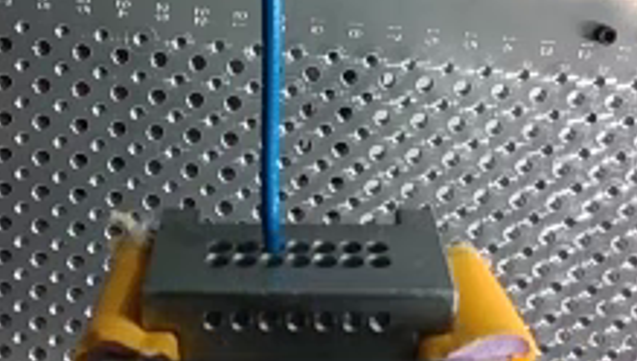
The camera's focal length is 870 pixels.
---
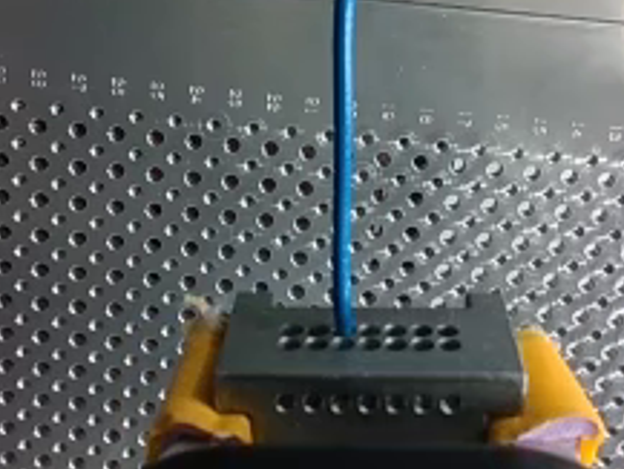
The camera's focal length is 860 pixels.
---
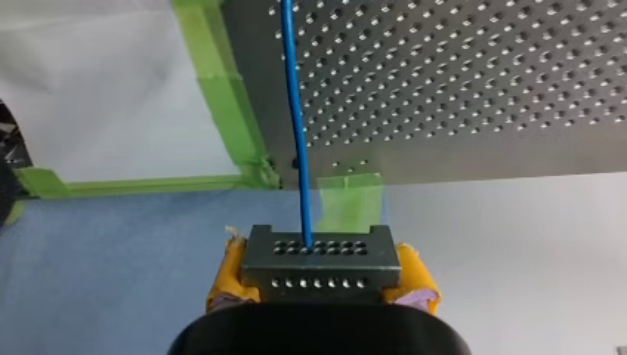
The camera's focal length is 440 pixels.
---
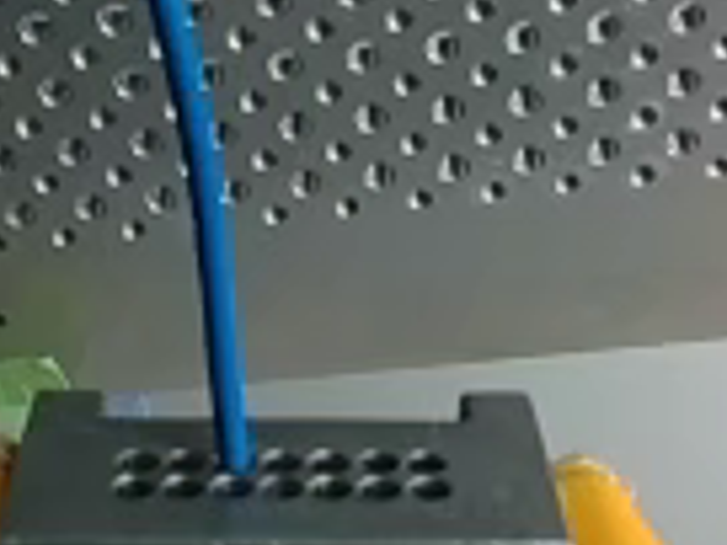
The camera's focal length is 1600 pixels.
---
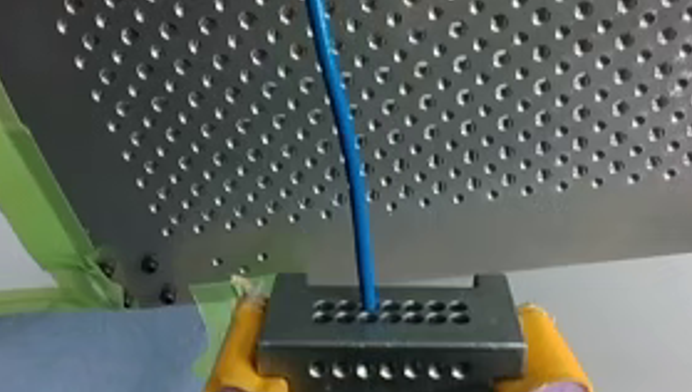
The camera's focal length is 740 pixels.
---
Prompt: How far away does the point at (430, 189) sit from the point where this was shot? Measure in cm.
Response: approximately 43.3 centimeters

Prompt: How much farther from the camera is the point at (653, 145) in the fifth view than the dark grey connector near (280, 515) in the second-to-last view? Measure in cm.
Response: 27.9 centimeters

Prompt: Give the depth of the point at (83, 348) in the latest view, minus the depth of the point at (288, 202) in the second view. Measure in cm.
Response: 17.3 centimeters

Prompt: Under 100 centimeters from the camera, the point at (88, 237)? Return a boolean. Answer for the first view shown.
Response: true

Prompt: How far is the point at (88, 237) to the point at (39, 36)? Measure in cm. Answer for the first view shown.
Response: approximately 11.3 centimeters

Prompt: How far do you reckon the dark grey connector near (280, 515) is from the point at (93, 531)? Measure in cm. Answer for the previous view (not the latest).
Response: approximately 1.5 centimeters

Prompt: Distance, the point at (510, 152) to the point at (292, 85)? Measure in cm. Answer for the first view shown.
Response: approximately 12.3 centimeters

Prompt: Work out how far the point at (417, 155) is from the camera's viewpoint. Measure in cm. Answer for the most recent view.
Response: approximately 41.7 centimeters

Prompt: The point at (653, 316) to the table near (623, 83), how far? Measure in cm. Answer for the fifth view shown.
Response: approximately 43.8 centimeters

